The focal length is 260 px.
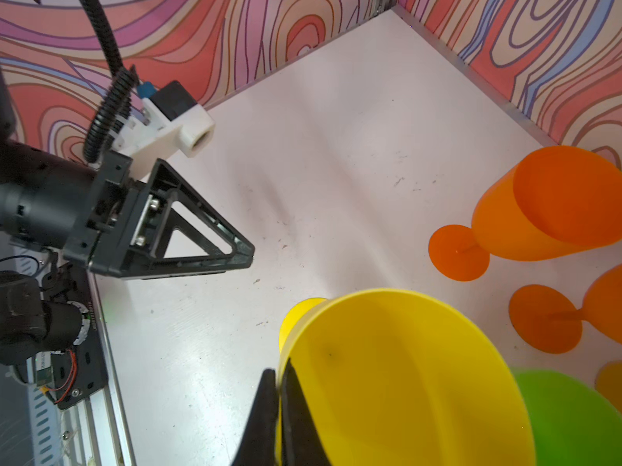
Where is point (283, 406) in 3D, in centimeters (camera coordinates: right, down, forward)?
(-0.8, 4.6, 7.3)

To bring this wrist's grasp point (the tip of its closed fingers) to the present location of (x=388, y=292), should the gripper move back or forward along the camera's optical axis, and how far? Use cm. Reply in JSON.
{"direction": "forward", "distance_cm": 1.7}

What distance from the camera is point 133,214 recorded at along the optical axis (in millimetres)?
126

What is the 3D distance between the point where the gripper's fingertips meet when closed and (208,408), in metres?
0.310

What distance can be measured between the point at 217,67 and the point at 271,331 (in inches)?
18.93

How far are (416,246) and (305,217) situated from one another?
0.538ft

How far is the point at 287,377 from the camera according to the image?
3.31 inches

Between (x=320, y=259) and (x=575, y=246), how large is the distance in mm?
249

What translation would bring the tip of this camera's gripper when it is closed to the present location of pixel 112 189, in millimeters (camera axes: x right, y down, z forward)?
(-106, -75, 50)

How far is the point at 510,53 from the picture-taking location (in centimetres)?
46.6

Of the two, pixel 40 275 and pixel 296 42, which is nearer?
pixel 40 275

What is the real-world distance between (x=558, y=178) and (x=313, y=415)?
0.947 feet

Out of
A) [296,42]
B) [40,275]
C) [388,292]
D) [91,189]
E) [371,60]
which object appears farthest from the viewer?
[296,42]

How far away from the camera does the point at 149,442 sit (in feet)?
1.027

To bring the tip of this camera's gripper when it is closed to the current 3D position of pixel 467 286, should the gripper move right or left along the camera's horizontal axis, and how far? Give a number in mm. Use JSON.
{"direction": "right", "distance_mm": 218}

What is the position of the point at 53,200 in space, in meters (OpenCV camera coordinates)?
(-0.157, -0.019, 0.138)

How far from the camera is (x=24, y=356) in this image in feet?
0.877

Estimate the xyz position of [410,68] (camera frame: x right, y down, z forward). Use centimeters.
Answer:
(17.5, -28.1, 50.5)

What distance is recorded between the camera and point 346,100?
1.593ft

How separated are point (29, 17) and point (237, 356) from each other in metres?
0.512

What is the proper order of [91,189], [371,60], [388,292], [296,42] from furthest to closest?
1. [296,42]
2. [371,60]
3. [91,189]
4. [388,292]

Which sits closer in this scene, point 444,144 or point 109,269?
point 109,269

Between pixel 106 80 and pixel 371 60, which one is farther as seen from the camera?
pixel 371 60

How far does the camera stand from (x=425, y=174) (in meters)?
0.435

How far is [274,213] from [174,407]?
29.0 centimetres

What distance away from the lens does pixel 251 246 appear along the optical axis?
0.569ft

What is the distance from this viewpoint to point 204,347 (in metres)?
0.350
